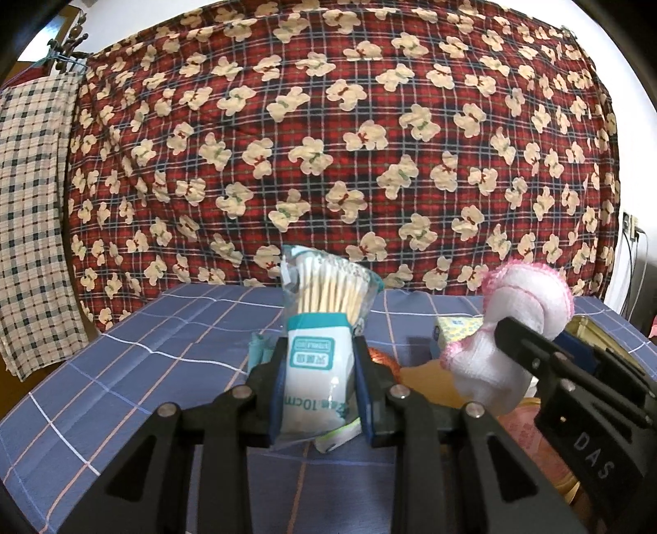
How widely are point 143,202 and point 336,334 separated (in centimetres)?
62.9

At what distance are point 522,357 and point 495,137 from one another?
0.48 meters

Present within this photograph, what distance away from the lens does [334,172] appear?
0.40 m

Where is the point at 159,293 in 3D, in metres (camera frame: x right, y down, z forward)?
(-0.425, 0.033, 0.562)

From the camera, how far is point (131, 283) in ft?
1.81

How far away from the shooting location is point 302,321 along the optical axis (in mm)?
107

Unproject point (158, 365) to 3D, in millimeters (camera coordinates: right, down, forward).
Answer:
(-200, 104, 249)

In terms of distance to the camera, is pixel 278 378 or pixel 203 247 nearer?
pixel 278 378

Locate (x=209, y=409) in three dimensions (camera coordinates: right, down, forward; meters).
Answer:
(-0.035, 0.040, 0.065)

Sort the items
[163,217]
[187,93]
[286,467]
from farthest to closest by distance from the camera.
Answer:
1. [163,217]
2. [187,93]
3. [286,467]

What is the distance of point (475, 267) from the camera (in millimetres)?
460

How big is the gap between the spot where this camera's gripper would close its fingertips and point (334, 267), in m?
0.04

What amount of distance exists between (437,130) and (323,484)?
514mm

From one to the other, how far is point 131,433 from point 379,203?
476 mm

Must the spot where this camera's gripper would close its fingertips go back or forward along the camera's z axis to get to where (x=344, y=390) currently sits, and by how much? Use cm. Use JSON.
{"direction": "back", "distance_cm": 4.0}

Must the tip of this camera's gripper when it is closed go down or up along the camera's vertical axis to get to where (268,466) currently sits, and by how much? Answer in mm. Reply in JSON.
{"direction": "down", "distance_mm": 105}

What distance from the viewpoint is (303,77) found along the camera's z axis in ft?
1.17

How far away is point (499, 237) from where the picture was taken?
0.43 meters

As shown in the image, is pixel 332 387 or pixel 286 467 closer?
pixel 332 387

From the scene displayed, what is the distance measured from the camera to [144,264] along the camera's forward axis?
540mm

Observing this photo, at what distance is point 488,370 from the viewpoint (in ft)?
0.35

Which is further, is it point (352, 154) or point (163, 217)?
point (163, 217)

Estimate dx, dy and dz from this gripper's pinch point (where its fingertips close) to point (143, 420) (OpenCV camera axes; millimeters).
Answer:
(-169, 98, 36)

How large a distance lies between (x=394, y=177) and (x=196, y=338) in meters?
0.41

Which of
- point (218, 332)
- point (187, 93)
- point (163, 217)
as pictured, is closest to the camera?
point (218, 332)

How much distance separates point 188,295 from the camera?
46.1 cm

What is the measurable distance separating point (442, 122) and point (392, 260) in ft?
0.93
